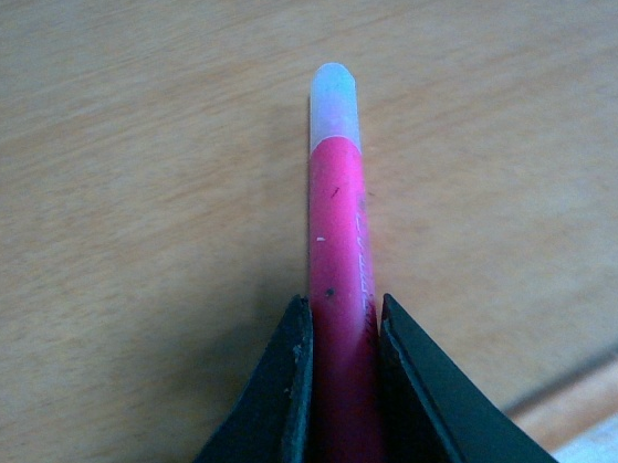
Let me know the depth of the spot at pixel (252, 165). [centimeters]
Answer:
14.0 cm
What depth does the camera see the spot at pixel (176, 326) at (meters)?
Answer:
0.112 m
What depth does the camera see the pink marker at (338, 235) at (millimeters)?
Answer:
104 mm
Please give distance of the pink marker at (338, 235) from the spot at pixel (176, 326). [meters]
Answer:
0.048 m
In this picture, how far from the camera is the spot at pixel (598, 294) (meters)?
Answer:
0.111 m
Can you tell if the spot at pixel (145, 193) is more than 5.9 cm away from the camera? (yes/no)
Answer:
yes
